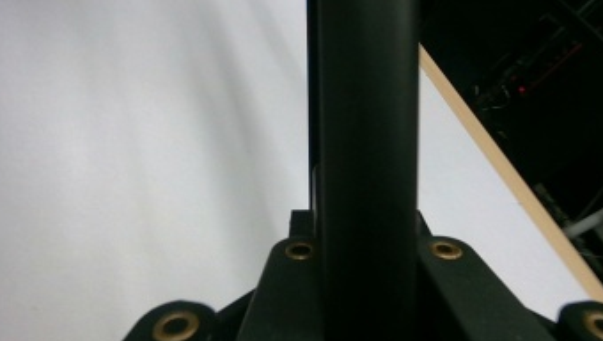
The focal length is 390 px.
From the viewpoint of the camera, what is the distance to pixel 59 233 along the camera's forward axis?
0.178 m

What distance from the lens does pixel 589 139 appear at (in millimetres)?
1419

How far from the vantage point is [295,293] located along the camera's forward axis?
0.065 m

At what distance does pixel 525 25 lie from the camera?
1.362 meters

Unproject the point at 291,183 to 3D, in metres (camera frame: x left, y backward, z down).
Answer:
(0.006, -0.264, 0.009)

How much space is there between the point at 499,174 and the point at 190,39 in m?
0.381

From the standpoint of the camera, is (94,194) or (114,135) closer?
(94,194)

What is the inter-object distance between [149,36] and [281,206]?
0.533ft

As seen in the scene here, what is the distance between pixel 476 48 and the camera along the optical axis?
1.499 metres

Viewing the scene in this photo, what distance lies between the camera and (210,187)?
0.231m

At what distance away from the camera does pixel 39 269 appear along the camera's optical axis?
16.6cm

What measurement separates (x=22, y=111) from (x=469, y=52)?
5.292ft

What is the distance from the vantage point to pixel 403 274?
0.054 m

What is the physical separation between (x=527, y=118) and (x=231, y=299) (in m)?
1.962

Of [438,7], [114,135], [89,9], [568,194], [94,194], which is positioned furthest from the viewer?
[568,194]

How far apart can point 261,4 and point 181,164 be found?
237 mm

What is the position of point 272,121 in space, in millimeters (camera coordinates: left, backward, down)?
(22, -294, -37)

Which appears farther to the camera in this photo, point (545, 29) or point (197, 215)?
point (545, 29)

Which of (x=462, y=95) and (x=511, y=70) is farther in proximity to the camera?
(x=511, y=70)

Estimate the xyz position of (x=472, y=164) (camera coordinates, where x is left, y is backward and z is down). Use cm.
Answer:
(-18.4, -40.5, -0.7)

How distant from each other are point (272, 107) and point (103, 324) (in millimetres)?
190

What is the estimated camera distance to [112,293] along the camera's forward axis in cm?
17.3

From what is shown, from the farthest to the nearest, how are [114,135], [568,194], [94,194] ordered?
[568,194] → [114,135] → [94,194]
